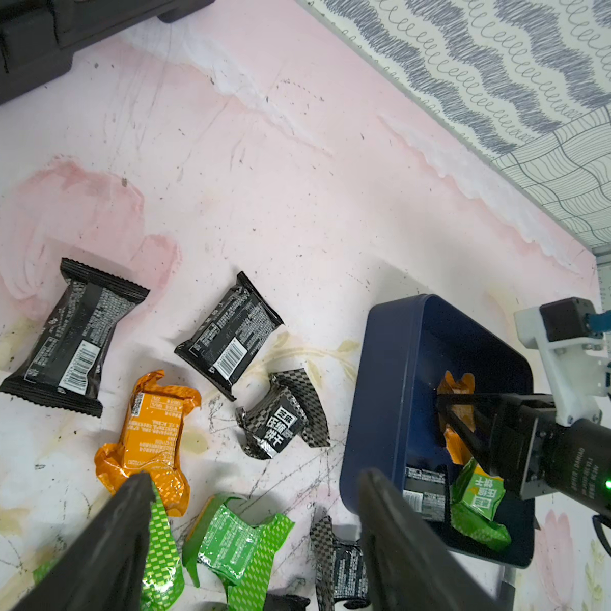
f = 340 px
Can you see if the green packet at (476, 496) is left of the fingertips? Nope.
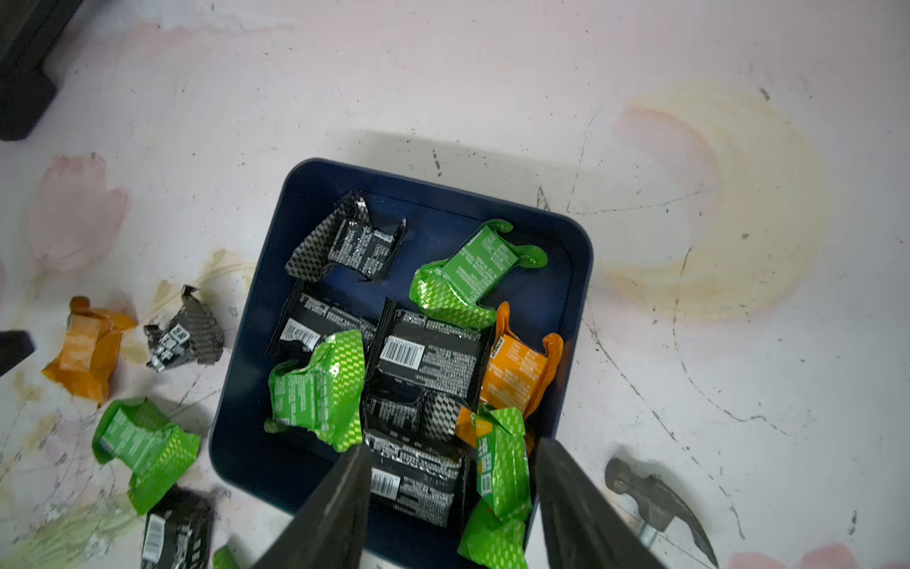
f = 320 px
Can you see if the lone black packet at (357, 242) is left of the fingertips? Yep.
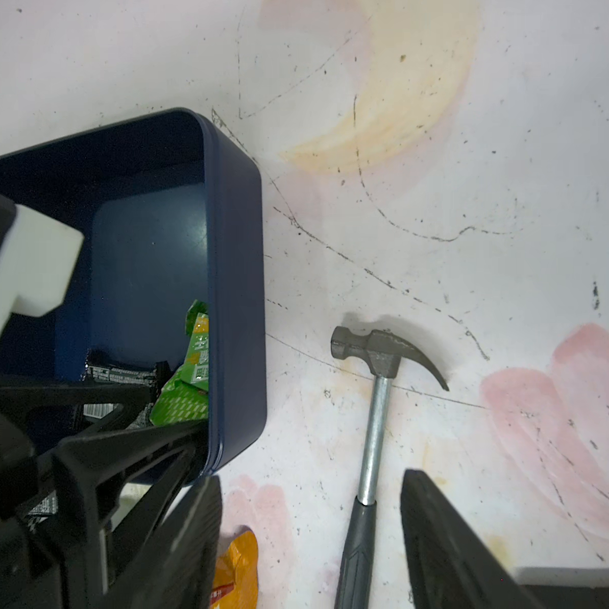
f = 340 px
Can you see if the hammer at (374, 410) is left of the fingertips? Nope.
